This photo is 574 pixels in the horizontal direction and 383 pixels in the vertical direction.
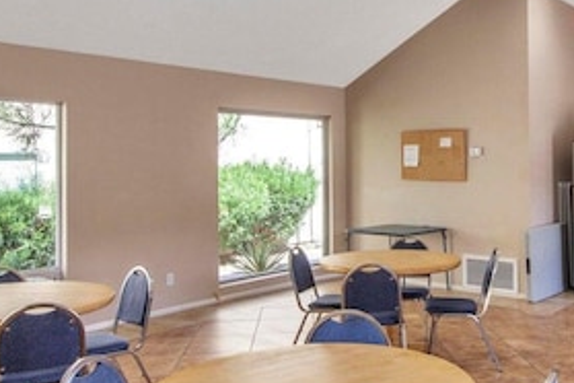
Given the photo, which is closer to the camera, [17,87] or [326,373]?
[326,373]

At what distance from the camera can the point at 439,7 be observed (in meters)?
6.75

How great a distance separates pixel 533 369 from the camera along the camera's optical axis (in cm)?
421

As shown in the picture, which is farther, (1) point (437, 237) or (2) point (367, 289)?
(1) point (437, 237)

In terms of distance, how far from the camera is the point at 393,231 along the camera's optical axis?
6.65m

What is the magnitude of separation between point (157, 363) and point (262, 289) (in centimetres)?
254

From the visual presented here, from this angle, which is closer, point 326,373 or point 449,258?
point 326,373

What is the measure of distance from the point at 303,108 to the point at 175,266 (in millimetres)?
2344

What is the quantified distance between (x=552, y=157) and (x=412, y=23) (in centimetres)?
214

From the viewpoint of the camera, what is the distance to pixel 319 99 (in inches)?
299

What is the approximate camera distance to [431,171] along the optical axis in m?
7.01

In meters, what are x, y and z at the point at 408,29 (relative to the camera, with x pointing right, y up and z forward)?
(1.39, 1.84, 7.02)

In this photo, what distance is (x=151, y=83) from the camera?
20.2 feet

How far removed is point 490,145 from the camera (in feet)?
21.2

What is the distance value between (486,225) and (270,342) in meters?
2.74

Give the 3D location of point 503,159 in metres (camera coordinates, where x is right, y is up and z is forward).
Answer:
(2.25, 0.33, 6.35)

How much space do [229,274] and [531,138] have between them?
3475mm

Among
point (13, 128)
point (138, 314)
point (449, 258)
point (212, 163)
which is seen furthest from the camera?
point (212, 163)

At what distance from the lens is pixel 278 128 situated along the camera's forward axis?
24.4 ft

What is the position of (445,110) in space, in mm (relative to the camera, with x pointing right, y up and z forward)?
(1786, 912, 6904)

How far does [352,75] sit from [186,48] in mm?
2293

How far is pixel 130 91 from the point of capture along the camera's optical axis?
601 cm

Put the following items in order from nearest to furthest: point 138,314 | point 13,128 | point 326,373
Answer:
point 326,373, point 138,314, point 13,128
